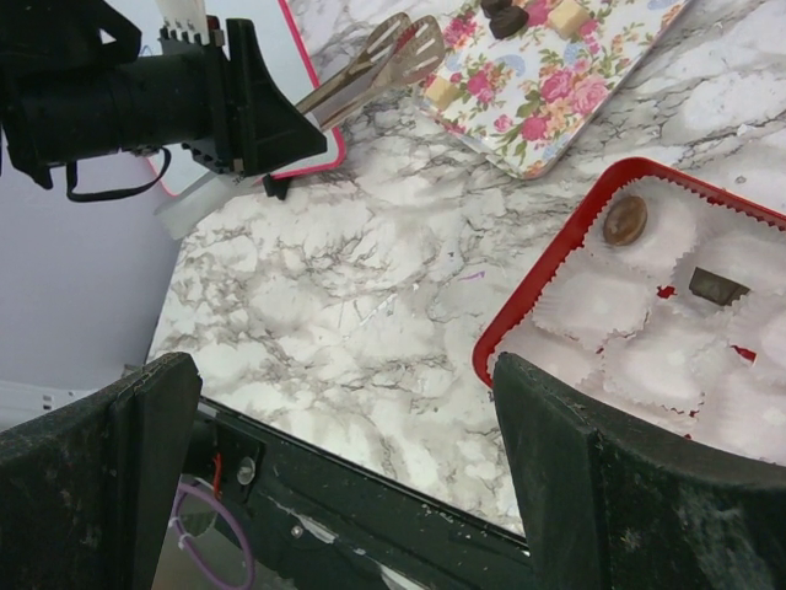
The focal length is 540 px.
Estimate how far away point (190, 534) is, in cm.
63.4
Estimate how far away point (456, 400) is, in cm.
45.1
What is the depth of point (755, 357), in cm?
30.7
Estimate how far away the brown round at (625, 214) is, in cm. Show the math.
Physical size ≈ 3.3 cm
Opposite edges: (625, 198), (625, 245)
Size in the image = 245 − 198 = 47 px
Depth = focal length × physical size ÷ size in the image = 540 × 3.3 ÷ 47 = 37.9 cm
